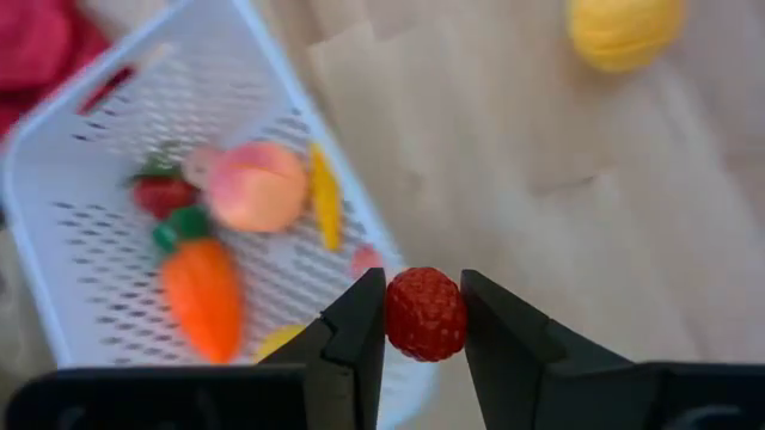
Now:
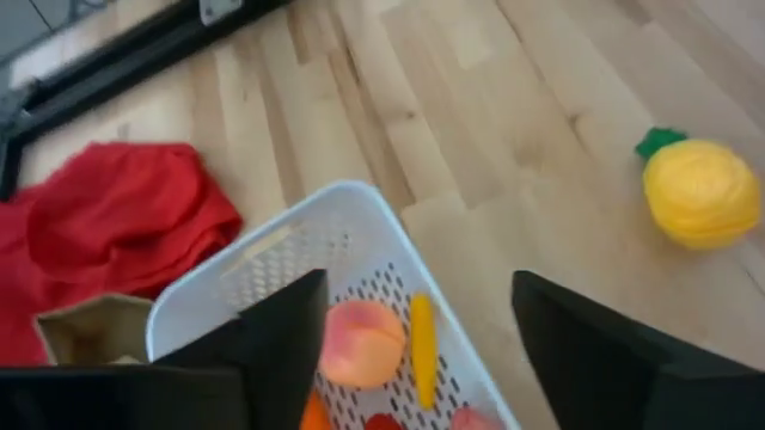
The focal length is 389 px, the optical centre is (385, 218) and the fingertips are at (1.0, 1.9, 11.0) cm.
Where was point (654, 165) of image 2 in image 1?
out of view
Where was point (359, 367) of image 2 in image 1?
[254, 208]
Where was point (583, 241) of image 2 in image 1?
[500, 75]
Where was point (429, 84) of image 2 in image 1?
out of view
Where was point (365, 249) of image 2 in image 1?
[270, 94]
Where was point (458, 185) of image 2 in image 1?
[370, 16]
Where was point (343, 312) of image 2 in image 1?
[236, 154]
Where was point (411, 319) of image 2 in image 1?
[313, 164]
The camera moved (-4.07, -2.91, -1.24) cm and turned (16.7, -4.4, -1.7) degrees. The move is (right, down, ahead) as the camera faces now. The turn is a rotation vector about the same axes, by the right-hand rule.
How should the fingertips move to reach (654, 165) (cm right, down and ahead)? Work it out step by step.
Match in image 1: out of view, so can't triangulate
Estimated depth ≈ 21.1 cm
Right of the camera ≈ 14.8 cm
Down from the camera ≈ -2.9 cm
From the fingertips = (right, down, depth) - fingertips = (14.8, -2.9, 21.1) - (1.0, 1.9, 11.0) = (13.8, -4.8, 10.1) cm
Between the fingers? no
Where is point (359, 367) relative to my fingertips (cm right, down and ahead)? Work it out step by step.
Match in image 1: (254, 208)
Lens distortion: small
Without the rotation = (254, 208) rotated by (-16.7, 4.4, 1.7) degrees = (281, 319)
Parallax in x = 281 - 359 = -78 px
Pixels from centre = 281 - 385 = -104 px
Depth = (focal length · move right - pixels from centre · move ahead) / parallax = (389 · (-4.07) - (-104) · (-1.24)) / (-78) = (-1583.23 - 128.96) / (-78) = -1712.19 / (-78) = 22.0 cm
Right of the camera = (x - centre x) · depth / focal length = (359 - 385) · 22.0 / 389 = -1.5 cm
Down from the camera = (y - centre y) · depth / focal length = (367 - 218) · 22.0 / 389 = 8.4 cm
From the fingertips = (right, down, depth) - fingertips = (-1.5, 8.4, 22.0) - (1.0, 1.9, 11.0) = (-2.5, 6.5, 11.0) cm
Between the fingers? no
